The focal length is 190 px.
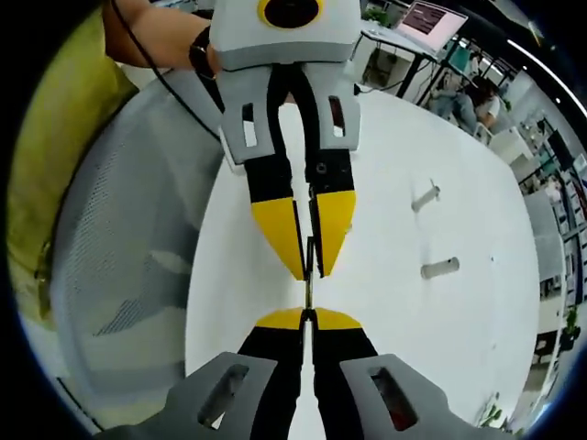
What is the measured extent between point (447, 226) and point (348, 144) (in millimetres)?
319

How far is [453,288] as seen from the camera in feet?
0.81

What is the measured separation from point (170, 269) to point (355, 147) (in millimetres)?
265

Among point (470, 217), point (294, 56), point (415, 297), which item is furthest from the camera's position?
point (470, 217)

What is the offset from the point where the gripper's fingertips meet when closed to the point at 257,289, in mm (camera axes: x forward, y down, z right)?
(91, 15, -57)

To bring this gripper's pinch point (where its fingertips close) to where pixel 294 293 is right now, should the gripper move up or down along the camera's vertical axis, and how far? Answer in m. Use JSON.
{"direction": "down", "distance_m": 0.021}

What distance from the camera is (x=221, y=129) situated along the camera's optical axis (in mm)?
88

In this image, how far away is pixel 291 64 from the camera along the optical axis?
0.09 m

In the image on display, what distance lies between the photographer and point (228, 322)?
19.7 cm

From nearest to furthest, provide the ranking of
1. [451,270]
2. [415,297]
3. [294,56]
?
[294,56], [451,270], [415,297]

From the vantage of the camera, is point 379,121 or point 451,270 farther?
point 379,121

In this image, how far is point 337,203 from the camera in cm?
9.6

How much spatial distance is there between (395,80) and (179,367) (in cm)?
245.2

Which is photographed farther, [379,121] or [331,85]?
[379,121]

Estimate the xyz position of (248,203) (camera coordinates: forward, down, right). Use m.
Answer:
(0.257, -0.027, -0.073)

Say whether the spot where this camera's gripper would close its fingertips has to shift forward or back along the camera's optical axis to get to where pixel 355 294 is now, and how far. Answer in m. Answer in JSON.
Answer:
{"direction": "forward", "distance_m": 0.104}

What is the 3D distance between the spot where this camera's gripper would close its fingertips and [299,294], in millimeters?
98

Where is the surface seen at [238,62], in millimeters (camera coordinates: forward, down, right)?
(75, -89, -35)

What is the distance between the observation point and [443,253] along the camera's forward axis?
269 millimetres

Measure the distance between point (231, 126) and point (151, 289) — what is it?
22.4cm

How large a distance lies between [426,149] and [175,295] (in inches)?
22.25

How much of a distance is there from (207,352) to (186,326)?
1.61 inches

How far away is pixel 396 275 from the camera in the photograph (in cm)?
24.5

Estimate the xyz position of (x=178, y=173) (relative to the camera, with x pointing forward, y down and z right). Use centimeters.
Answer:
(22.9, -7.1, -17.5)

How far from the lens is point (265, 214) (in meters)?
0.09

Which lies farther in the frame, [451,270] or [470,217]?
[470,217]

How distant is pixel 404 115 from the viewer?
1.337 feet
